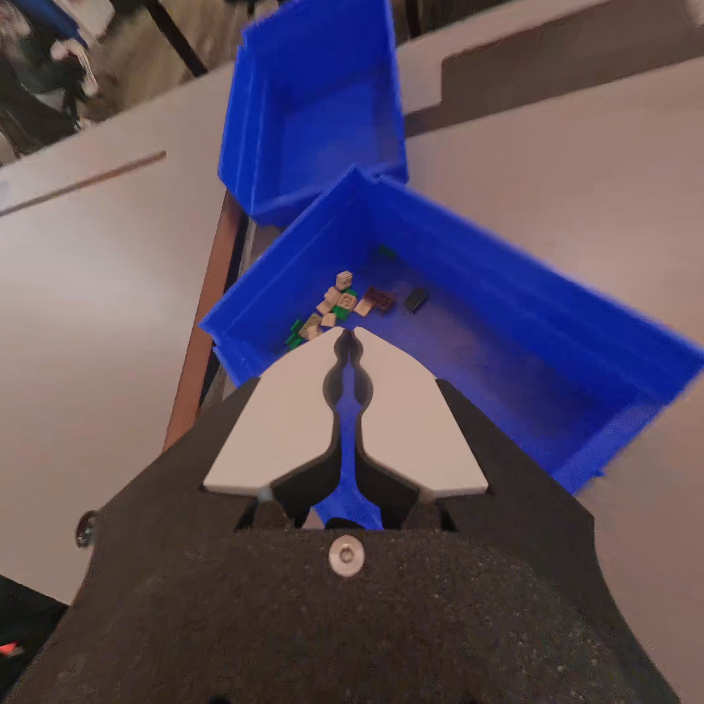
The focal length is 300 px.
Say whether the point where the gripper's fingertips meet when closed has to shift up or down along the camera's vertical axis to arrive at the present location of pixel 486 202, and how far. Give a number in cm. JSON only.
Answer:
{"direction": "up", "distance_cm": 15.6}

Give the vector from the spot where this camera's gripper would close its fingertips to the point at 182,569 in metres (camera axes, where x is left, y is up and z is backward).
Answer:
(0.026, -0.044, 0.097)

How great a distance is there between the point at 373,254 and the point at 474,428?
0.308 meters

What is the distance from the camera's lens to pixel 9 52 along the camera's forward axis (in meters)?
2.107

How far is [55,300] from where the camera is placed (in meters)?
0.461

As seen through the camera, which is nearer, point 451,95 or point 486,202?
point 486,202

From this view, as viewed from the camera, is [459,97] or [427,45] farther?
[427,45]

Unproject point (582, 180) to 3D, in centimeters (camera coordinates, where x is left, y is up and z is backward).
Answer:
(-23.2, 17.2, -29.8)

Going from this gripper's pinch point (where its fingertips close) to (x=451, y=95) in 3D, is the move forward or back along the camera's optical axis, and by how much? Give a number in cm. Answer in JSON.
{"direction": "forward", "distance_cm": 24.8}

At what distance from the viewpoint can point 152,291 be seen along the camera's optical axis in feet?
1.256

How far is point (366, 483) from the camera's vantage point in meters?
0.073

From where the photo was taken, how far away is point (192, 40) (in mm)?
2519

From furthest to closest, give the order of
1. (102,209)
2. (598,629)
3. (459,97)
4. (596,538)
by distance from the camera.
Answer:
(102,209) > (459,97) > (596,538) > (598,629)

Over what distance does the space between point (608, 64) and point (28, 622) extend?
1155 millimetres

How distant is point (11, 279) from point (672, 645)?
3.111 ft

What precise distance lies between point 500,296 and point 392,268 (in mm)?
134

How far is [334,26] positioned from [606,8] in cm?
33.8

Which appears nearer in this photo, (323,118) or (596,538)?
(596,538)

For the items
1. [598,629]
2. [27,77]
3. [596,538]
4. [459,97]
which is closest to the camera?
[598,629]

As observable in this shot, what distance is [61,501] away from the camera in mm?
326

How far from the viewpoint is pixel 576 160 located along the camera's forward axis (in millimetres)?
306

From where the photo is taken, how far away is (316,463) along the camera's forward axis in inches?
2.69

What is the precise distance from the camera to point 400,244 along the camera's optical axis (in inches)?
12.35

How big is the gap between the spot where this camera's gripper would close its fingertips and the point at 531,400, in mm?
197

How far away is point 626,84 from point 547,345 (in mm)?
317

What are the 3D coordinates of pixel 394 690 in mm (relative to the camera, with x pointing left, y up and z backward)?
(-5, -42, -37)

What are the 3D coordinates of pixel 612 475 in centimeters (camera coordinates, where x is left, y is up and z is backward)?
(-19.6, -9.3, -22.2)
